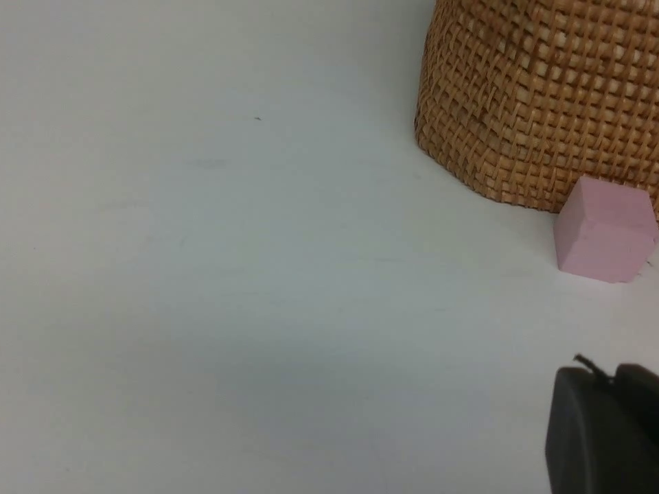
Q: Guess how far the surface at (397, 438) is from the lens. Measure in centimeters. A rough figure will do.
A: approx. 22 centimeters
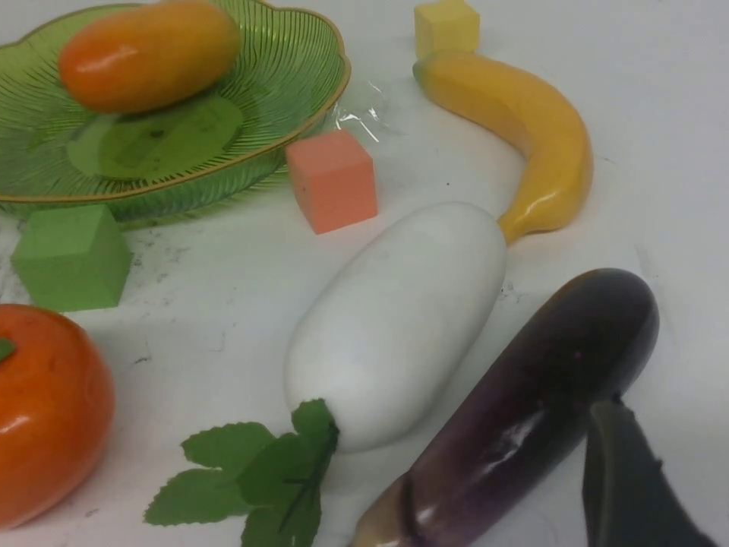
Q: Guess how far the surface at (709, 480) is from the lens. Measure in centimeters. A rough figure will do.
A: approx. 23 centimeters
